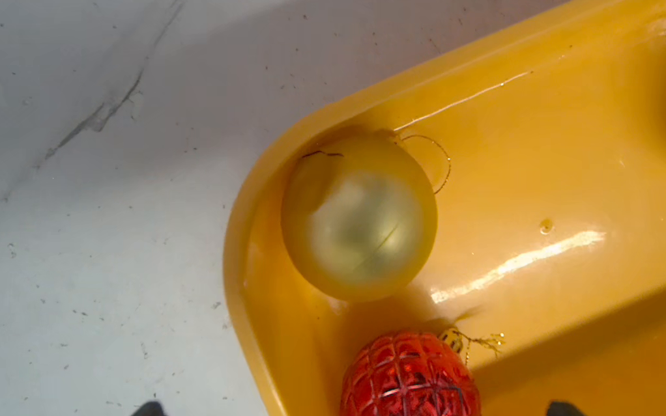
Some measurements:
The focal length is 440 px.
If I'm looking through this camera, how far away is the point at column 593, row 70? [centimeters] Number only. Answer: 18.0
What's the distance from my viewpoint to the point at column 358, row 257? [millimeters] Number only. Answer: 147
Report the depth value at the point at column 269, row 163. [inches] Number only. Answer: 5.1
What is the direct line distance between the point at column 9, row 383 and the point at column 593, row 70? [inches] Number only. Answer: 11.5
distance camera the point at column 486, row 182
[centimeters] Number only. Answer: 19.0
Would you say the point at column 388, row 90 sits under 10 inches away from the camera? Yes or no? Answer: yes
